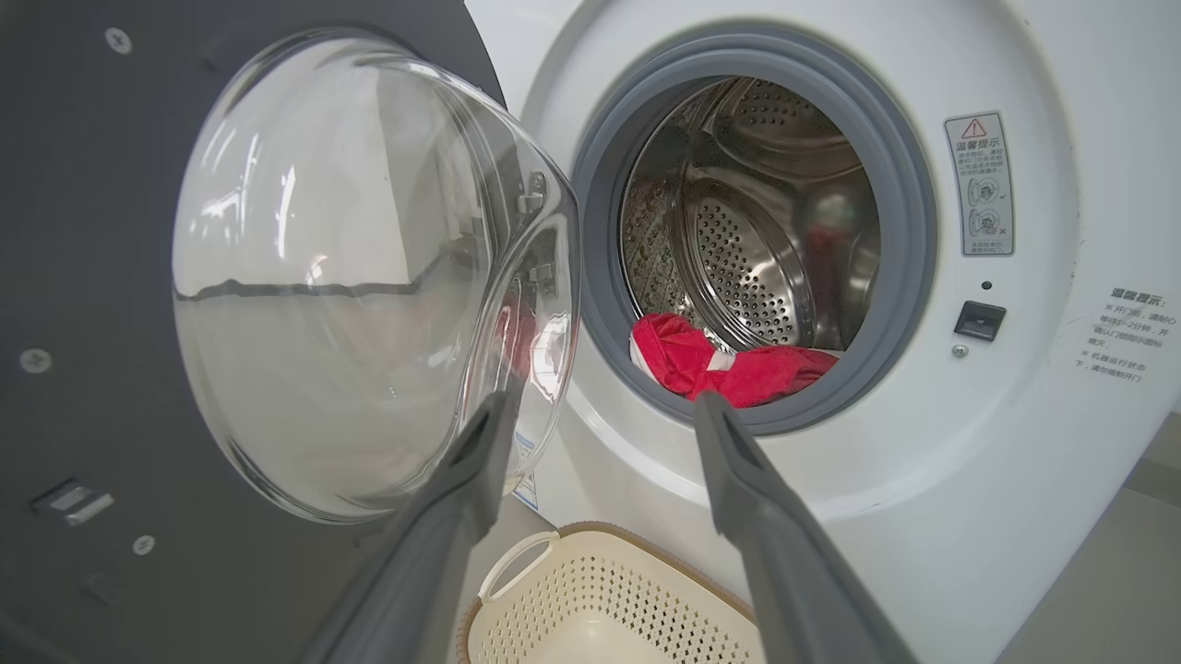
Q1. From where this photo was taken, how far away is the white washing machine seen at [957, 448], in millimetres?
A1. Roughly 291 mm.

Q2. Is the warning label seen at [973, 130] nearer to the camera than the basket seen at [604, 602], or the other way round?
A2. That's the warning label.

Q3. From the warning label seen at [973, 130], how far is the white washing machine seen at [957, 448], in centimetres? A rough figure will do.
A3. I get 19 cm.

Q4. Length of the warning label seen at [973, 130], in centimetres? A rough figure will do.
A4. About 8 cm, I think.

